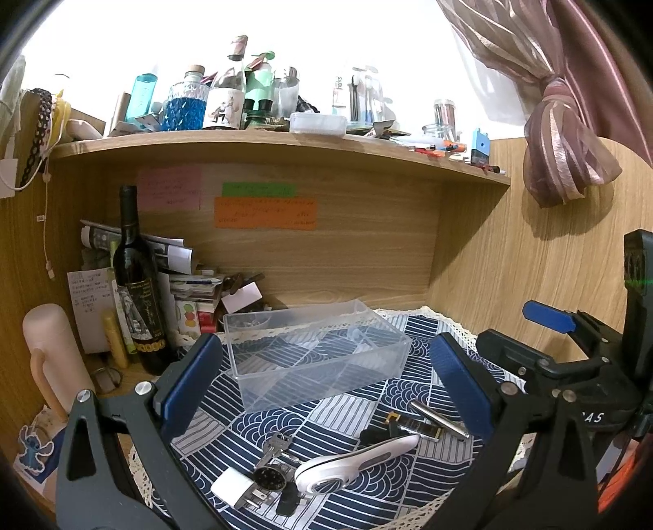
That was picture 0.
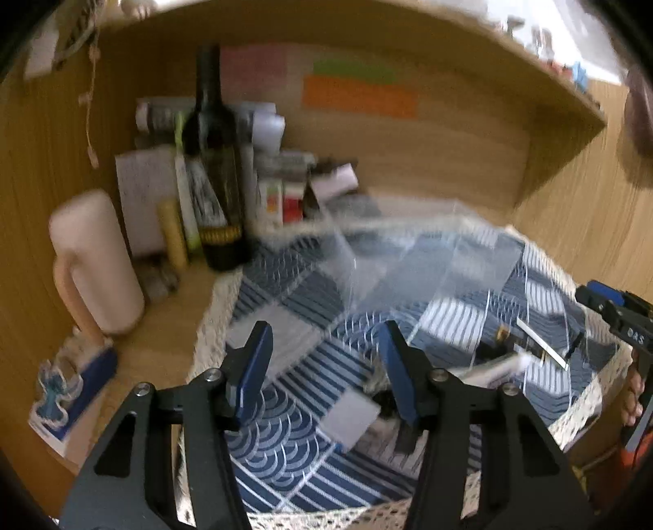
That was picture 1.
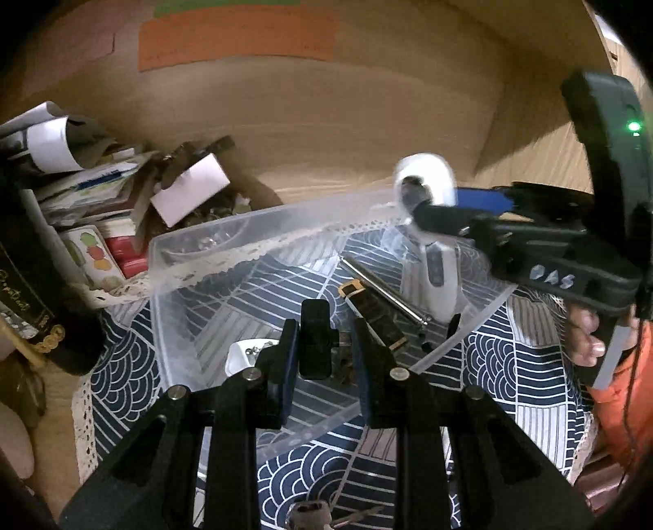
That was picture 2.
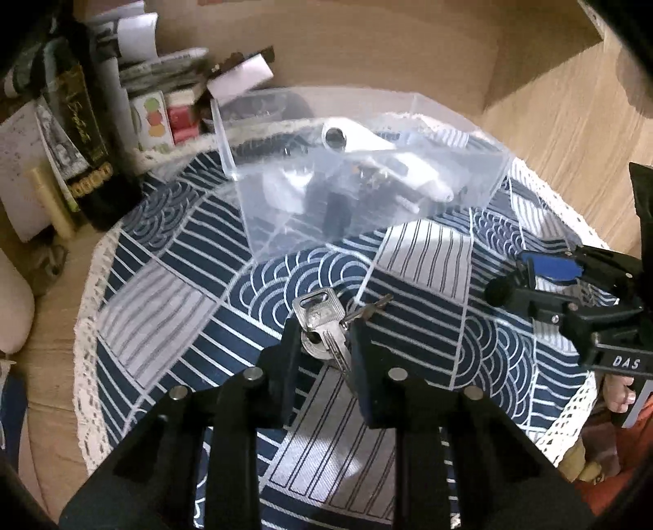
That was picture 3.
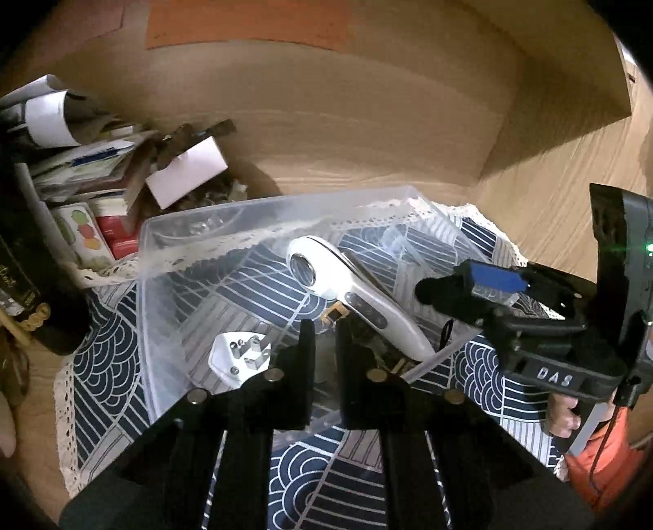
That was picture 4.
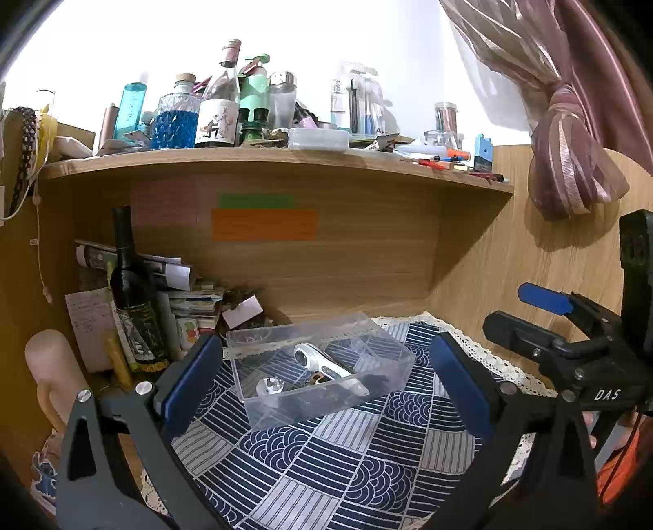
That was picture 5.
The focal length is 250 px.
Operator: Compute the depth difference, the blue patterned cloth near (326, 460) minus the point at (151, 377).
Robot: around -0.053 meters
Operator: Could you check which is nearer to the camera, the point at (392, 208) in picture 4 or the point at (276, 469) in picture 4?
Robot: the point at (276, 469) in picture 4
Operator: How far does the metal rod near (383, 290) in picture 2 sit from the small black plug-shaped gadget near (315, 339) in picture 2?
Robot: around 0.124 meters
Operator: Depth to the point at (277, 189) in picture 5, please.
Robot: around 0.456 meters
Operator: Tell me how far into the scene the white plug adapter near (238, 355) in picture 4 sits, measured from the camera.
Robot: around 0.140 meters
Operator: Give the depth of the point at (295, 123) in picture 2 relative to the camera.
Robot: around 0.253 meters
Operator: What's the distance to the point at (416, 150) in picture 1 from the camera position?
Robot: around 0.421 meters
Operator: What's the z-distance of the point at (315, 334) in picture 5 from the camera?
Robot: around 0.468 meters
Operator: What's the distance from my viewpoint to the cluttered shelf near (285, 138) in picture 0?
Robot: around 0.254 meters
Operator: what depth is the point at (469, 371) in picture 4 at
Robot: around 0.193 meters
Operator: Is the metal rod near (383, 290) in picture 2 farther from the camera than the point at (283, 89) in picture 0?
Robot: no
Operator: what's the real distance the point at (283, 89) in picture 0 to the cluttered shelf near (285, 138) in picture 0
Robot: around 0.160 meters
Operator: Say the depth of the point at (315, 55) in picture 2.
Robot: around 0.199 meters
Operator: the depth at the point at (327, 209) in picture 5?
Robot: around 0.495 meters
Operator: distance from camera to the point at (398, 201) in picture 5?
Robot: around 0.532 meters
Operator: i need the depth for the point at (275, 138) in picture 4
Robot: around 0.255 meters
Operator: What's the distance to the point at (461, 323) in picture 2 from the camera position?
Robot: around 0.219 meters
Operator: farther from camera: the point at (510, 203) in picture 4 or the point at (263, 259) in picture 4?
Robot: the point at (510, 203) in picture 4
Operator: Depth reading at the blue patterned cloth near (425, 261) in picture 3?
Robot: around 0.177 meters
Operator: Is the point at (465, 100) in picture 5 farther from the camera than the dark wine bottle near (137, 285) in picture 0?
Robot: yes
